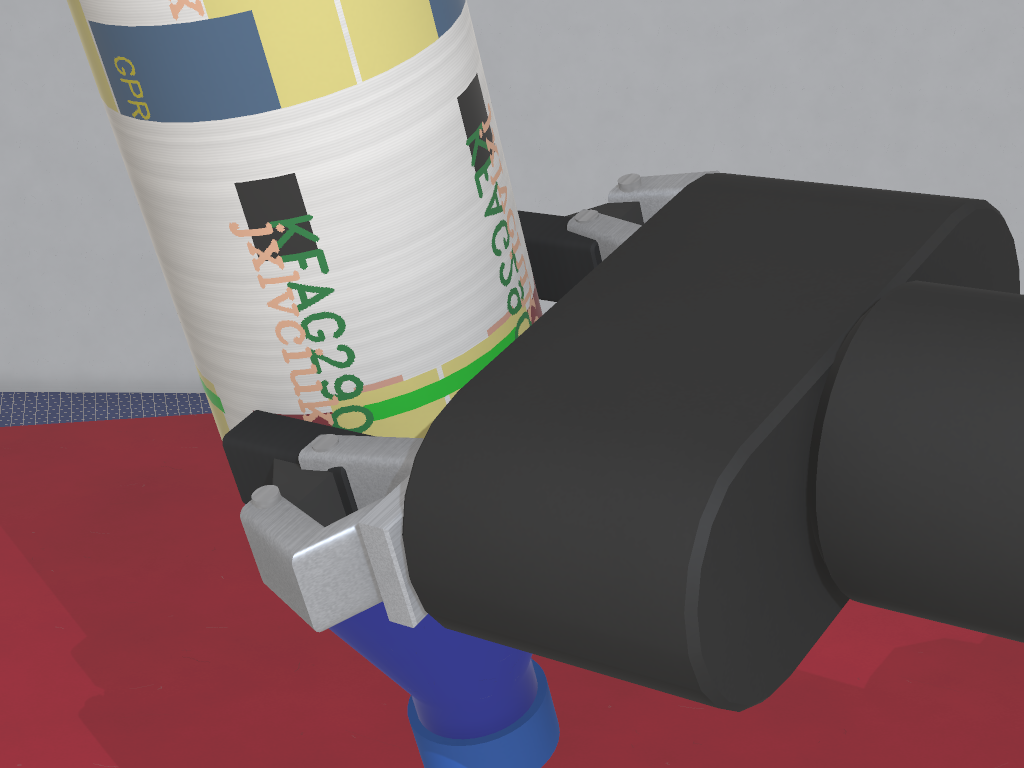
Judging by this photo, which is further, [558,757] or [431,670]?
[558,757]

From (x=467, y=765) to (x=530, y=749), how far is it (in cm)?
1.3

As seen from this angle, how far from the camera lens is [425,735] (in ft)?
1.306

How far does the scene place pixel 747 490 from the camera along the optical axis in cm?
26.9

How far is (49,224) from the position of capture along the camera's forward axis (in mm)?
3200

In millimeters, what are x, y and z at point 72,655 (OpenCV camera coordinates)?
(-153, 95, 676)

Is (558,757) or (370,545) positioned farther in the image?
(558,757)

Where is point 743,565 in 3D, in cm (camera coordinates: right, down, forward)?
(3.2, 2.5, 27.2)

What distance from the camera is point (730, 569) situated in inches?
10.59

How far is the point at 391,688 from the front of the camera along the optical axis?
2.142ft

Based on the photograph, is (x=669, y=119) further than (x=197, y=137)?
Yes

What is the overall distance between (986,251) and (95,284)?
3014mm

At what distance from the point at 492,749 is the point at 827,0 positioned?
2807 mm

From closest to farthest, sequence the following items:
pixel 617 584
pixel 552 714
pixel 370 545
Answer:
pixel 617 584 → pixel 370 545 → pixel 552 714

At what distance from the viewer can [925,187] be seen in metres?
3.163

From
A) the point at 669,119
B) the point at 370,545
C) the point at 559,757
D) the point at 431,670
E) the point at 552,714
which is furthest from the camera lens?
the point at 669,119

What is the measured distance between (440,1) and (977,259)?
0.098m

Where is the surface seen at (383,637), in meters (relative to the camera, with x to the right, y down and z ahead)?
(-0.024, 0.047, 0.363)

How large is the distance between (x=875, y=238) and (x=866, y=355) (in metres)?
0.038

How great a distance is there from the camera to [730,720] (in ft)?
2.075

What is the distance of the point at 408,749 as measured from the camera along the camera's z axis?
24.16 inches

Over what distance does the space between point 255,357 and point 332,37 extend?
60 millimetres

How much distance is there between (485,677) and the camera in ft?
1.250
